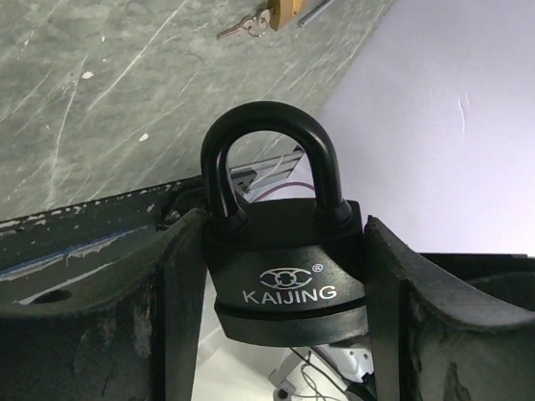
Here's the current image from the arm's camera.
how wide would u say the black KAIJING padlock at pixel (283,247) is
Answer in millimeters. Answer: Approximately 49mm.
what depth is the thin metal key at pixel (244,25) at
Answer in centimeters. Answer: Approximately 39.3cm.
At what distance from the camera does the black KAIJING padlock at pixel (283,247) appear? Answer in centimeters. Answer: Approximately 12.8cm.
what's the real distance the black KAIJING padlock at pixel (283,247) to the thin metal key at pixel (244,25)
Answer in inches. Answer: Approximately 12.4in.
